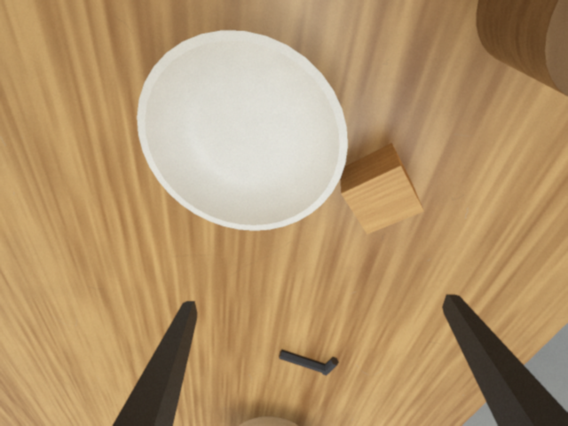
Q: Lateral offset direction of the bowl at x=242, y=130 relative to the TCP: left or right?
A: Left
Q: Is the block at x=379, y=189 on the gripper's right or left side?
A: Right
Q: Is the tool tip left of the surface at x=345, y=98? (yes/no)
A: Yes
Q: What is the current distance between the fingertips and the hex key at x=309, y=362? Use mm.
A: 171 mm
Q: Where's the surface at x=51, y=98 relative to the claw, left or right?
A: Left
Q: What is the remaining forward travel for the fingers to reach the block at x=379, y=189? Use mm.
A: 52 mm
